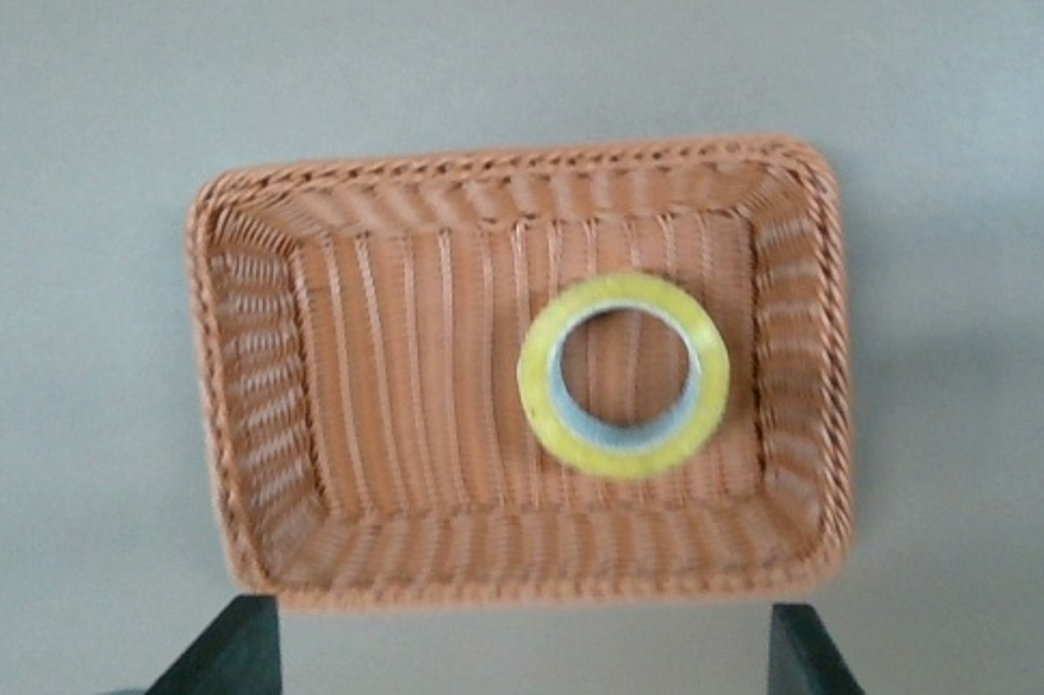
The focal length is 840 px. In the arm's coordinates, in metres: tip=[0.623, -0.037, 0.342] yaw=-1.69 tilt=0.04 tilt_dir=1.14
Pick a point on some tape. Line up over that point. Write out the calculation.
Tape: at (588, 444)
Where the gripper would land: (584, 395)
Error right in the picture ≈ 0.003 m
Error up in the picture ≈ -0.020 m
Picture right, in the arm's axes = (cos(yaw), sin(yaw)) = (cos(-1.69), sin(-1.69)) = (-0.119, -0.993)
Picture up, in the arm's axes = (-sin(yaw), cos(yaw)) = (0.993, -0.119)
Move = error right × picture right + error up × picture up = 0.003 × (-0.119, -0.993) + (-0.020) × (0.993, -0.119) = (-0.020, -0.001) m
Target = tip + move = (0.623, -0.037) + (-0.020, -0.001) = (0.603, -0.038) m
Length of the move = √((-0.020)² + (-0.001)²) = 0.02002 m
Lined up to begin with (within 0.02 m)? 0.02002 ≥ 0.02, so no
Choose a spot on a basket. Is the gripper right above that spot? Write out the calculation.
Basket: at (369, 293)
Where the gripper would land: (584, 395)
Error right in the picture ≈ -0.127 m
Error up in the picture ≈ 0.062 m
Picture right, in the arm's axes = (cos(yaw), sin(yaw)) = (cos(-1.69), sin(-1.69)) = (-0.119, -0.993)
Picture up, in the arm's axes = (-sin(yaw), cos(yaw)) = (0.993, -0.119)
Move = error right × picture right + error up × picture up = -0.127 × (-0.119, -0.993) + 0.062 × (0.993, -0.119) = (0.077, 0.119) m
Target = tip + move = (0.623, -0.037) + (0.077, 0.119) = (0.700, 0.082) m
Length of the move = √(0.077² + 0.119²) = 0.142 m
Lined up (within 0.02 m)? 0.142 ≥ 0.02, so no
